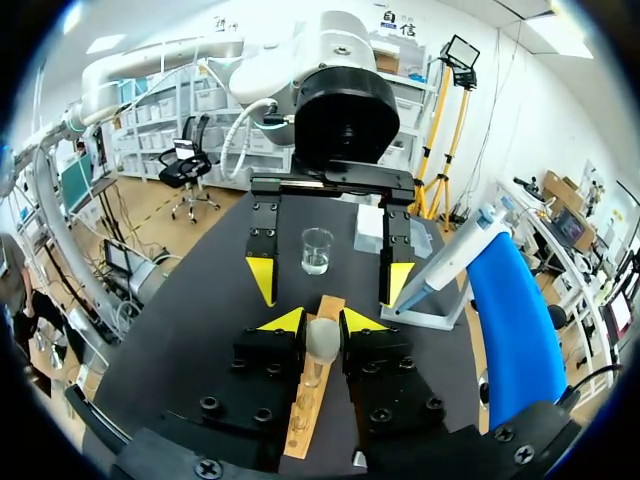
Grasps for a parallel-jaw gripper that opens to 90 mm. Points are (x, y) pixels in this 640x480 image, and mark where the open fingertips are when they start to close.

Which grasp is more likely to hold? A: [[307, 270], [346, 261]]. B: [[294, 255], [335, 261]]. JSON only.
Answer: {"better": "B", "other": "misses"}

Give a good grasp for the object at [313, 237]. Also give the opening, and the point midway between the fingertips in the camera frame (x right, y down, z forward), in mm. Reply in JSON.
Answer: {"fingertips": [[296, 246], [336, 250]], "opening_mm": 83, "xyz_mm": [-16, 33, 444]}

